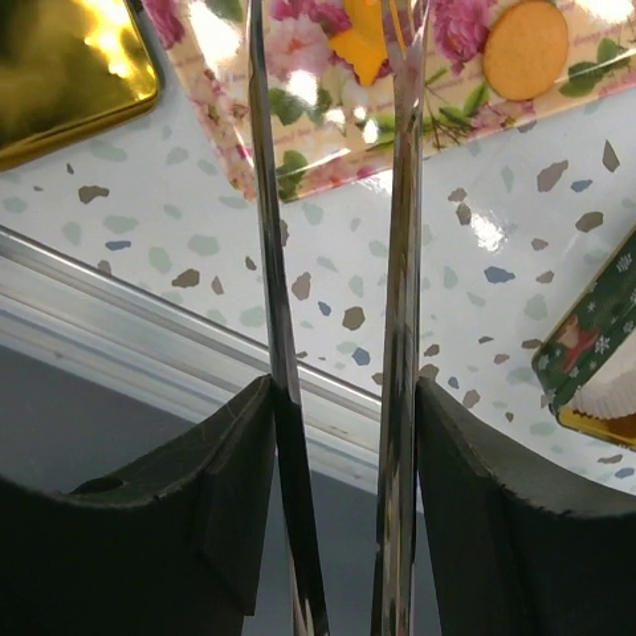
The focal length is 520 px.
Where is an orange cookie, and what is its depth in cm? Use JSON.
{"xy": [526, 52], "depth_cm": 24.8}
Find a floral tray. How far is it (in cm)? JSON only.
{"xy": [334, 125], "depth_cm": 27.7}
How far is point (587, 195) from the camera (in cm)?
29.8
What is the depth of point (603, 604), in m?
0.05
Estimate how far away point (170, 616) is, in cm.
6.6
